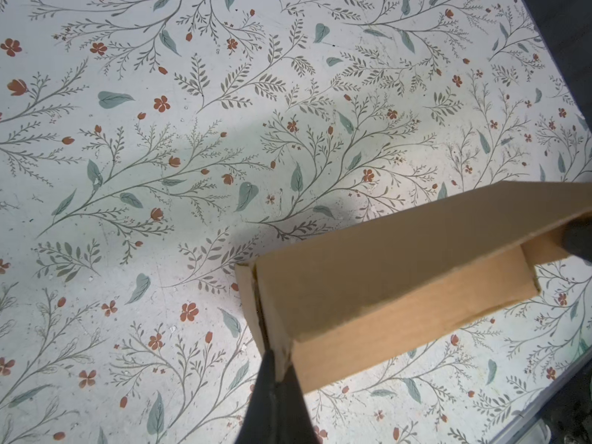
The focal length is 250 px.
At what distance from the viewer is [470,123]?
0.37 m

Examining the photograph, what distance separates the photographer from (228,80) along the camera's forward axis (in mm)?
277

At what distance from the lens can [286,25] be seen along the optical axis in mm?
311

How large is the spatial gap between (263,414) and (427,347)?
0.962 ft

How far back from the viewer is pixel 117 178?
22.8 cm

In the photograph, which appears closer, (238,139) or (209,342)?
(209,342)

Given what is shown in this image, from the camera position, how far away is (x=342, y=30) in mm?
335

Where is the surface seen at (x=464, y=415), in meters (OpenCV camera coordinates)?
(0.188, 0.204, 0.298)

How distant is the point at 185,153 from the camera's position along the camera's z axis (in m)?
0.25

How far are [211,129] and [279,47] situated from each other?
133mm

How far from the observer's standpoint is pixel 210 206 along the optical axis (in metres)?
0.25

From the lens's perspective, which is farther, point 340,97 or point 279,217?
point 340,97

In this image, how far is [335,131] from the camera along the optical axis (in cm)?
30.7

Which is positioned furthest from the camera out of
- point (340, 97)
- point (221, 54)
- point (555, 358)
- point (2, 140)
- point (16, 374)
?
point (555, 358)

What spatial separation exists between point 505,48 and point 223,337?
0.56 metres

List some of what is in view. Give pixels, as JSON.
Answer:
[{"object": "box", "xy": [400, 276]}]

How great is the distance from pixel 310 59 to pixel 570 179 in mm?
425

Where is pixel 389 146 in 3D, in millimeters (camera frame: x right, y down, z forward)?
(116, -89, 327)
